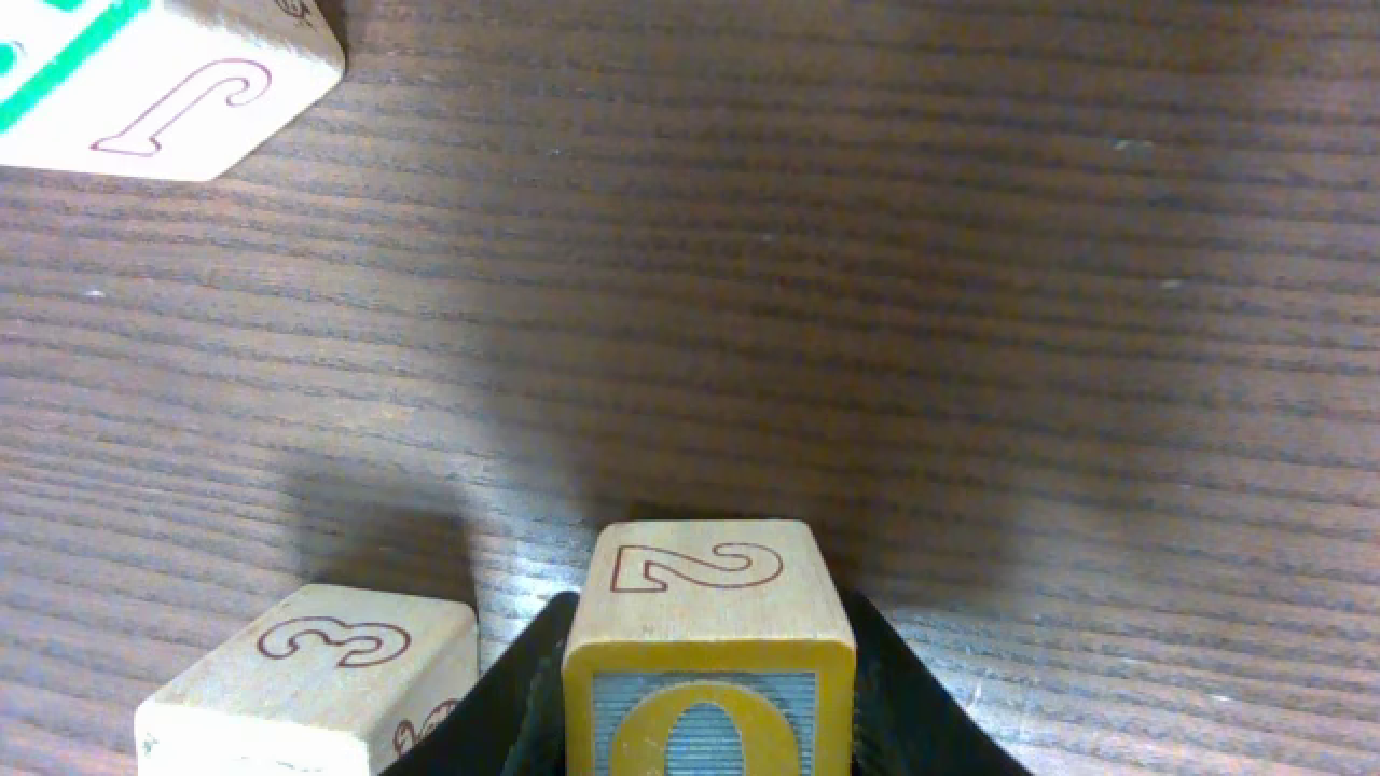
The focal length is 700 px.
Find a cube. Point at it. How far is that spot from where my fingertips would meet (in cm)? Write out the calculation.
Where the fingertips would meet: pixel (688, 636), depth ≈ 9.5 cm
Cube: pixel (712, 649), depth ≈ 7.0 cm
Forward = object depth - fingertip depth = 7.0 - 9.5 = -2.5 cm
Right of the fingertips ≈ 0.3 cm
Down from the fingertips ≈ -0.8 cm
Straight-line distance = sqrt(forward^2 + right^2 + down^2) = sqrt((-2.5)^2 + 0.3^2 + (-0.8)^2) = 2.6 cm
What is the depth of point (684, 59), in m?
0.086
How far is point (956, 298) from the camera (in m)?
0.088
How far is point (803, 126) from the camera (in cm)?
8.6
